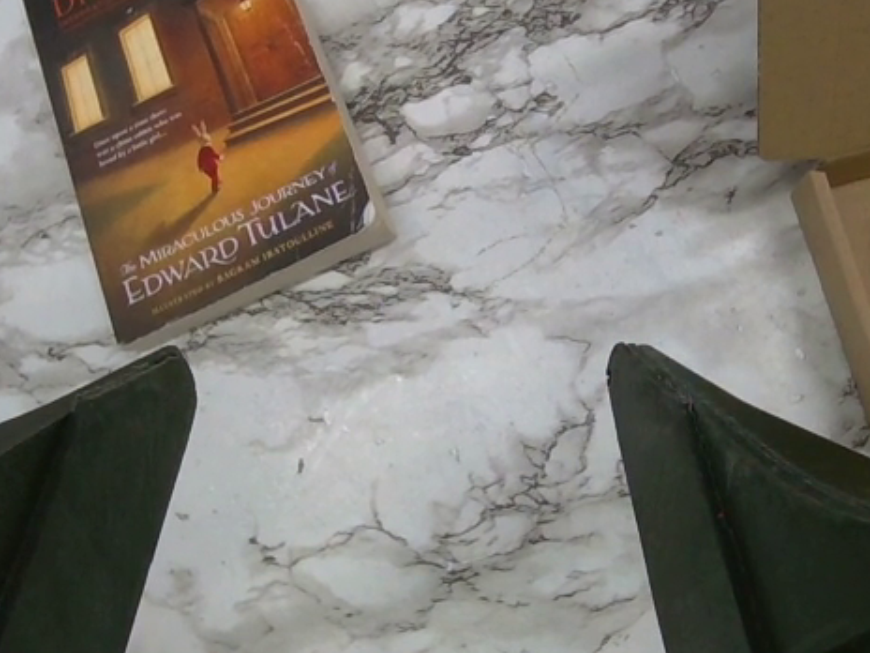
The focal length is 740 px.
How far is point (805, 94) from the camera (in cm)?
24.1
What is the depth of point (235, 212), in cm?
31.0
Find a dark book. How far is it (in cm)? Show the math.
Location: (197, 102)
Endpoints: (64, 152), (321, 47)
Size in pixels = sqrt((321 - 64)**2 + (152 - 47)**2) = 278 px
Physical size ~ 13.0 cm
Distance = focal length * physical size / size in pixels = 740 * 13.0 / 278 = 34.6 cm
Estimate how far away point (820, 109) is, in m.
0.24
